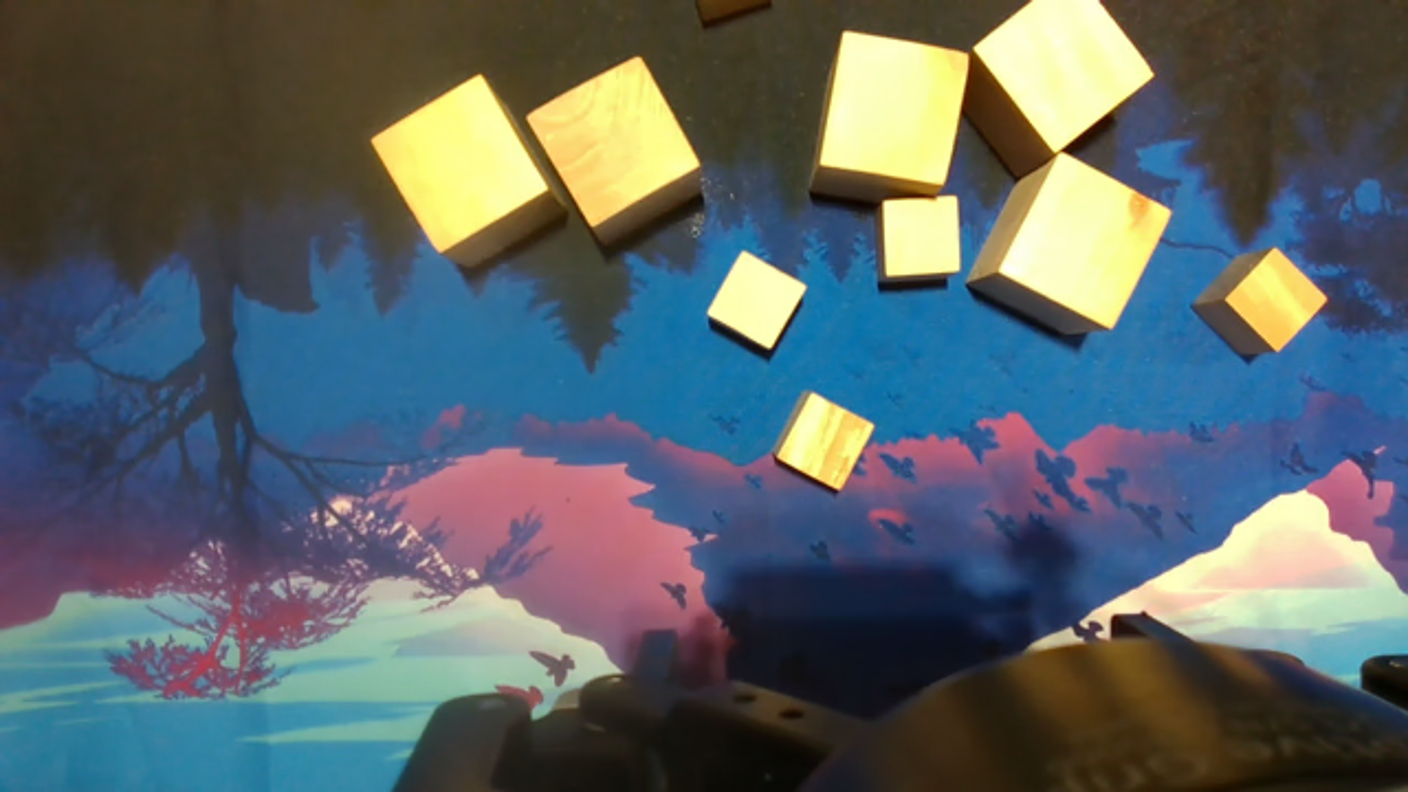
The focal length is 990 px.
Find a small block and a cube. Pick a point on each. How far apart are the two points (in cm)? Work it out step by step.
Small block: at (823, 438), depth ≈ 39.7 cm
Cube: at (892, 111), depth ≈ 37.4 cm
Gap in the image plane ≈ 12.6 cm
Depth gap = 39.7 − 37.4 = 2.3 cm
Total distance = √(gap in the image plane² + depth gap²) = √(12.6² + 2.3²) = 12.8 cm
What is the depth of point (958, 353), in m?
0.424
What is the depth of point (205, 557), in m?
0.427
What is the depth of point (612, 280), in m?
0.424
